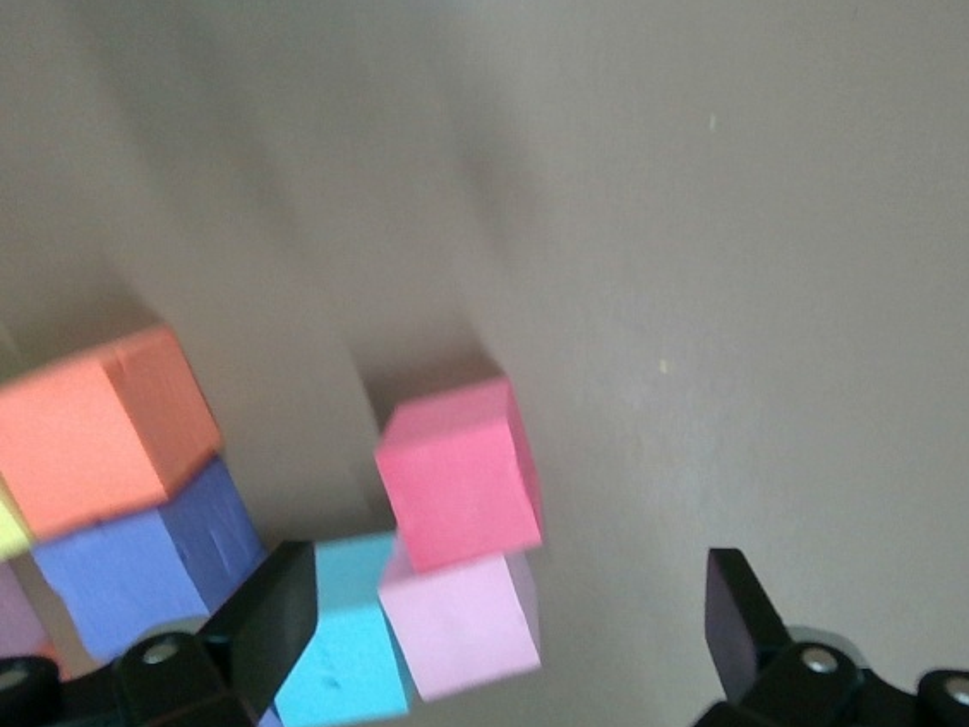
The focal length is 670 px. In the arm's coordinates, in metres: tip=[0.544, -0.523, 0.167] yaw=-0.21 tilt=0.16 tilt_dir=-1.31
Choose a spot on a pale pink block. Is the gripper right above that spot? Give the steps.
Pale pink block: at (458, 623)
Going straight down, the gripper lands at: (509, 421)
Offset right in the image ≈ -0.025 m
Offset up in the image ≈ -0.090 m
Image right, in the arm's axes = (cos(yaw), sin(yaw)) = (cos(-0.21), sin(-0.21)) = (0.978, -0.208)
Image up, in the arm's axes = (-sin(yaw), cos(yaw)) = (0.208, 0.978)
Move = offset right × image right + offset up × image up = -0.025 × (0.978, -0.208) + (-0.090) × (0.208, 0.978) = (-0.043, -0.083) m
New position = tip + move = (0.544, -0.523) + (-0.043, -0.083) = (0.501, -0.606) m
Length of the move = √((-0.043)² + (-0.083)²) = 0.093 m
Lined up (within 0.02 m)? 0.093 ≥ 0.02, so no
